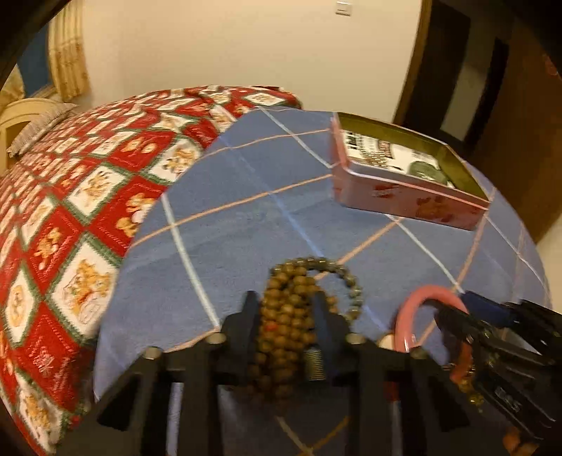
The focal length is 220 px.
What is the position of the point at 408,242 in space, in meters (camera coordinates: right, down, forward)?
(0.114, 0.001, 0.174)

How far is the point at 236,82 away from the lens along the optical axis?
45.41 inches

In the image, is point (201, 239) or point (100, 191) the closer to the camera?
point (201, 239)

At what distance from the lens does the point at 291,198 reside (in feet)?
0.63

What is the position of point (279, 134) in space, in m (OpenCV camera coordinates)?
(-0.005, -0.142, 0.262)

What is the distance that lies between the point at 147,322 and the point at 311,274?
115 mm

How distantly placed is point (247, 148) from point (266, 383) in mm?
231

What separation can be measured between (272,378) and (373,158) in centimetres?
27.9

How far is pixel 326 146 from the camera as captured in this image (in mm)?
264

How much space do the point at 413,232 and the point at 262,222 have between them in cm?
14.3

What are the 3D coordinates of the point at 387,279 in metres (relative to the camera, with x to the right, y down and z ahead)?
(0.080, 0.029, 0.150)

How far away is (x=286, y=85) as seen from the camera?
3.672ft

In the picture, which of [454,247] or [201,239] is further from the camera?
[454,247]

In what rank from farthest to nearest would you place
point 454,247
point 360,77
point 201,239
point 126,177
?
point 360,77, point 126,177, point 454,247, point 201,239

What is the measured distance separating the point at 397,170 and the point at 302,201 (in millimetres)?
157

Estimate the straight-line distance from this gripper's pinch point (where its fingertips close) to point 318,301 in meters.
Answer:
0.03

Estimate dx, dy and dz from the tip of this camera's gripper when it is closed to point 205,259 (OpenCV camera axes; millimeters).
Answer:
(-53, -23, 11)

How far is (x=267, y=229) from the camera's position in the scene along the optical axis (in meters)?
0.17

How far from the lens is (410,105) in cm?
201.8

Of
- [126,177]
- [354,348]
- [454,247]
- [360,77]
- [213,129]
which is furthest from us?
[360,77]

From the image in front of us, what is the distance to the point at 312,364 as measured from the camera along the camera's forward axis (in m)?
0.09

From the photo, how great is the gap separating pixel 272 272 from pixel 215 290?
3.9 cm

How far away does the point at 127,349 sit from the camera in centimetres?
9.6

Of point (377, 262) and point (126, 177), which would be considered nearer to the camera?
point (377, 262)

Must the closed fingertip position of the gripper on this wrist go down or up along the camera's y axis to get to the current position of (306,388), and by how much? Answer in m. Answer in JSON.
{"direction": "down", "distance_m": 0.046}

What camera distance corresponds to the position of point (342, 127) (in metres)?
0.27

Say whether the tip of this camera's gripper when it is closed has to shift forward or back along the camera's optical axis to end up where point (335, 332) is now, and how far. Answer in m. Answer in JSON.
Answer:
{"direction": "back", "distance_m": 0.048}
